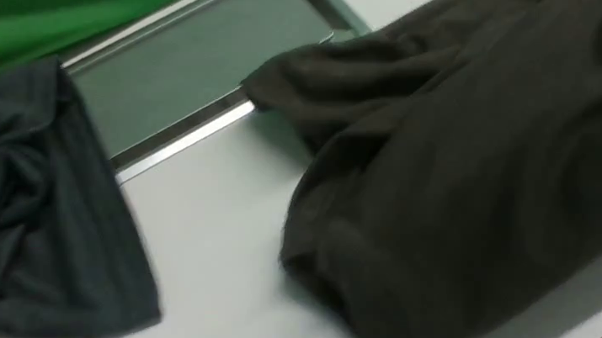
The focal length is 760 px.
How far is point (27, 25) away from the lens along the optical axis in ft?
1.772

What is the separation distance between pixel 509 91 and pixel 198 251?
20.1cm

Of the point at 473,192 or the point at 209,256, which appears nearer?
the point at 473,192

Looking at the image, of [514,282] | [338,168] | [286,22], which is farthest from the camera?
[286,22]

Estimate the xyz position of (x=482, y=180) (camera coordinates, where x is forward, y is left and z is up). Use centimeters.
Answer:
(38.4, -9.3, -0.6)

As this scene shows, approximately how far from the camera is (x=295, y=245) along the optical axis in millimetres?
414

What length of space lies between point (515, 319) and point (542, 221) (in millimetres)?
61

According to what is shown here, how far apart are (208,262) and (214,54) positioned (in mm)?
166

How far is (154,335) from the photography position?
1.393ft

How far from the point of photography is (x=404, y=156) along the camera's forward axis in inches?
16.01

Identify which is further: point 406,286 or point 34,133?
point 34,133

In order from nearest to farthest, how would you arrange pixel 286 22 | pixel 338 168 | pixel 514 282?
pixel 514 282, pixel 338 168, pixel 286 22

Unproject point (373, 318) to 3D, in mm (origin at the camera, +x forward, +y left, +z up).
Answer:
(359, -34, -71)

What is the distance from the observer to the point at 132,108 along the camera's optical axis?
20.65 inches

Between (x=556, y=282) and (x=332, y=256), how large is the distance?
110 mm

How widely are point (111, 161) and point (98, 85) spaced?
70 millimetres

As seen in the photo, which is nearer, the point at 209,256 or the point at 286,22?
the point at 209,256

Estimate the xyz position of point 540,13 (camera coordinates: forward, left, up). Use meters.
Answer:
(0.448, -0.142, 0.093)

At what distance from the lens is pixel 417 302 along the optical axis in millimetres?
353

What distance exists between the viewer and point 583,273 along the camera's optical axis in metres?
0.403

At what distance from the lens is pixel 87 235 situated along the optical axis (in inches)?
18.13

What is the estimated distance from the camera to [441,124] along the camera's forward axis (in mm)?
412

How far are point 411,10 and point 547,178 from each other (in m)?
0.194
